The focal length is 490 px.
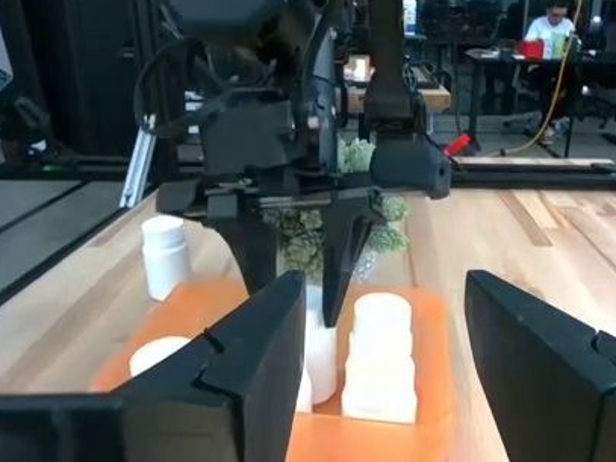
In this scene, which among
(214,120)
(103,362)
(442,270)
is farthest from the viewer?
(442,270)

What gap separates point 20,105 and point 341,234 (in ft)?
2.34

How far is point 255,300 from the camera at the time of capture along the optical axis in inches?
3.56

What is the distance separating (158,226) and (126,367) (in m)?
0.20

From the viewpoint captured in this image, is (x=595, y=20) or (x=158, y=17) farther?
(x=595, y=20)

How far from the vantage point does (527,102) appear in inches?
141.42

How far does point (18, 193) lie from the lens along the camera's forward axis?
11.782 feet

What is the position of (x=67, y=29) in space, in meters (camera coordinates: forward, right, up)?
(3.100, -1.470, 1.239)

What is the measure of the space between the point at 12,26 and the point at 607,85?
407.1 centimetres

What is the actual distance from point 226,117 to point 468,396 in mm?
242

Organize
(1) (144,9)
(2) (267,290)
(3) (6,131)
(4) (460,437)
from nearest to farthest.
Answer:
(2) (267,290), (4) (460,437), (1) (144,9), (3) (6,131)

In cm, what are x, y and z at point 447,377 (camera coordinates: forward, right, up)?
(25.3, 7.3, -7.6)

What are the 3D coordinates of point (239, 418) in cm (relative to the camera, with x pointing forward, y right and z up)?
(6.2, -0.8, -2.3)

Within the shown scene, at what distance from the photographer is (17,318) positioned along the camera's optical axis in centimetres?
45.0

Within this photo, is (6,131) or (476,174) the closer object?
(476,174)

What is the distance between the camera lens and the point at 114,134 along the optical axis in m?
3.33

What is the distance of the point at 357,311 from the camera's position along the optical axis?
11.37 inches

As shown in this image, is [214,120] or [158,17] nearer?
[214,120]

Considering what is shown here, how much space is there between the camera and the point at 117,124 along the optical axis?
3.32 metres

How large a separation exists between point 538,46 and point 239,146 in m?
3.58

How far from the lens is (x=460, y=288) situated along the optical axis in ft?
1.53

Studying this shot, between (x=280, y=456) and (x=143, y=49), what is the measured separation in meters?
0.75

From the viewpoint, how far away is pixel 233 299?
35.7cm
